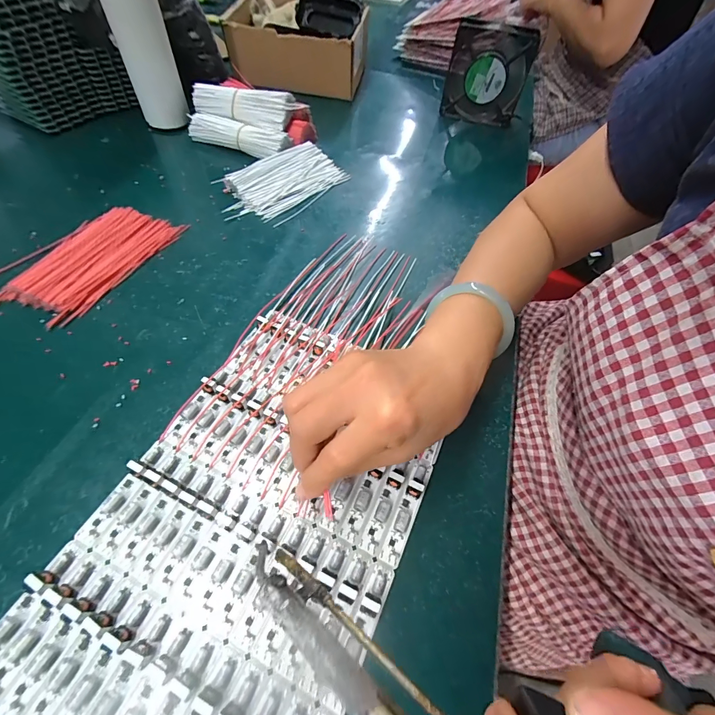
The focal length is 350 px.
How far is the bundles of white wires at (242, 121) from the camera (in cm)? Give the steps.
Edge pixels: (194, 112), (311, 125)
Physical size ~ 16.7 cm
Size in pixels = sqrt((311 - 194)**2 + (125 - 112)**2) = 118 px
Distance = focal length * physical size / size in pixels = 350 * 16.7 / 118 = 49.5 cm
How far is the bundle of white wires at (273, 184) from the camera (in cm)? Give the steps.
Edge pixels: (226, 219), (340, 167)
Physical size ~ 16.3 cm
Size in pixels = sqrt((340 - 226)**2 + (219 - 167)**2) = 125 px
Distance = focal length * physical size / size in pixels = 350 * 16.3 / 125 = 45.6 cm
